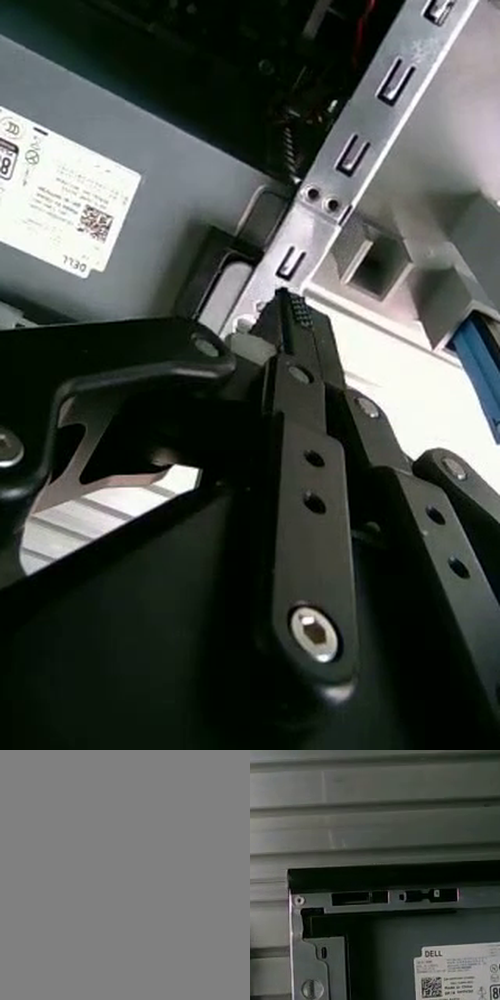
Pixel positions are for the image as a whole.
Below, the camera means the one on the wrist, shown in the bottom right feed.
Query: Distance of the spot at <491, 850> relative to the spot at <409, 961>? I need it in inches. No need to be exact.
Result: About 8 in.
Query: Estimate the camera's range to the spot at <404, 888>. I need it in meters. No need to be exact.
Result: About 0.21 m.
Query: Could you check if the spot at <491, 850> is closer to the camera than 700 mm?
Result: Yep.
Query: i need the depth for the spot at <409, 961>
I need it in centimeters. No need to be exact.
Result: About 22 cm.
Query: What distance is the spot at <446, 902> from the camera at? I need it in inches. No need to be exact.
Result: About 9 in.
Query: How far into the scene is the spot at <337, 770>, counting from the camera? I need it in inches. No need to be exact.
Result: About 15 in.
